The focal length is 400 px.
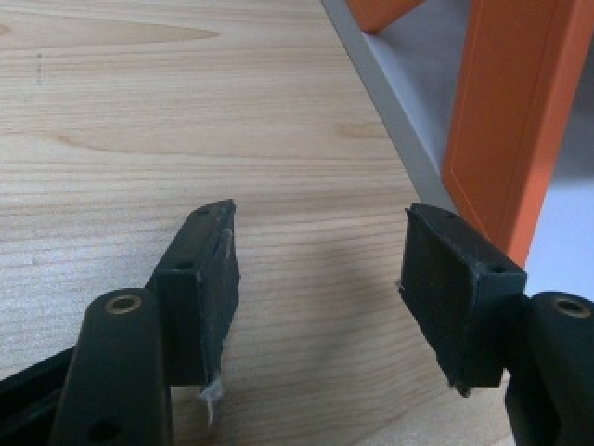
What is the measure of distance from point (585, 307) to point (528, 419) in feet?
0.068

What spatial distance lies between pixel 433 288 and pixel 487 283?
0.050 ft

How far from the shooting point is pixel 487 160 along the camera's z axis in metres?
0.110

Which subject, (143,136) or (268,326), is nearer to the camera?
(268,326)

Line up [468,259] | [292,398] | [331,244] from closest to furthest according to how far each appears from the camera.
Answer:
1. [468,259]
2. [292,398]
3. [331,244]

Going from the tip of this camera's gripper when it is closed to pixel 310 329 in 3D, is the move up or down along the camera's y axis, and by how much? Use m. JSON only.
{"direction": "down", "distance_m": 0.026}

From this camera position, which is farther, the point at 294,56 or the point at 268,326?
the point at 294,56

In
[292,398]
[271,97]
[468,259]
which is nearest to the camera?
[468,259]

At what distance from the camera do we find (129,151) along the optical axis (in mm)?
121

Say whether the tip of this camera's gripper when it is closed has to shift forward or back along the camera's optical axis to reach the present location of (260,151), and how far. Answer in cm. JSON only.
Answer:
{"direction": "forward", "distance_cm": 2.0}

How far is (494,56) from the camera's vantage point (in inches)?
4.10

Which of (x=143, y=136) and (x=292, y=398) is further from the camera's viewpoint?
(x=143, y=136)

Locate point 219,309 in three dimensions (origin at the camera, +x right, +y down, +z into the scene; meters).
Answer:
(-0.015, 0.017, 0.079)

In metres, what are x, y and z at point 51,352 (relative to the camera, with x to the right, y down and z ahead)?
(-0.056, 0.029, 0.089)

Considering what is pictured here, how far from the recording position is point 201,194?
11.9 centimetres

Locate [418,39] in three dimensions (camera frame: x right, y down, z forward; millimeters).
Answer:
(51, -78, 172)

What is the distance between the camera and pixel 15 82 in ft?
0.407

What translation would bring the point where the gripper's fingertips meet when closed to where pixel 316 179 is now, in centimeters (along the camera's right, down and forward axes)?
(0.0, -1.6, 2.0)

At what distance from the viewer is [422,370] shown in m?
0.106

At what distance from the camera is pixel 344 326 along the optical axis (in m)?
0.107

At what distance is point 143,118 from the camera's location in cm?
12.8

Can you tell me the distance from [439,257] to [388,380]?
3.9 cm

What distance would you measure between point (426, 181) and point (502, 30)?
0.159 ft

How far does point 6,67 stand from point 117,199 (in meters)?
0.064

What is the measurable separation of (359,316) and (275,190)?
45 millimetres

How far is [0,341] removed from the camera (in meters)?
0.087

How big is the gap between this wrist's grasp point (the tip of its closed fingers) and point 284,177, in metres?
0.026
